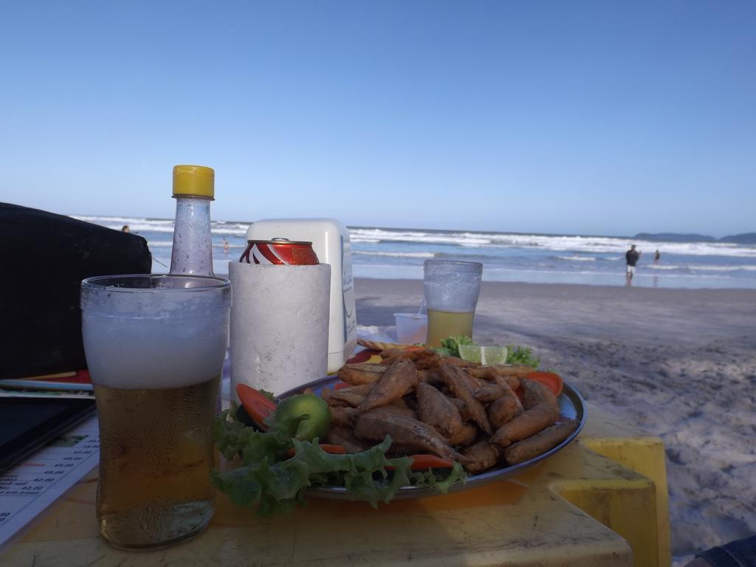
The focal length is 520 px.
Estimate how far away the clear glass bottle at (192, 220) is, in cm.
47.5
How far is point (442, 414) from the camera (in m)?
0.35
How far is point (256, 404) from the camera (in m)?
0.37
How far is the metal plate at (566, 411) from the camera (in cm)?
30.6
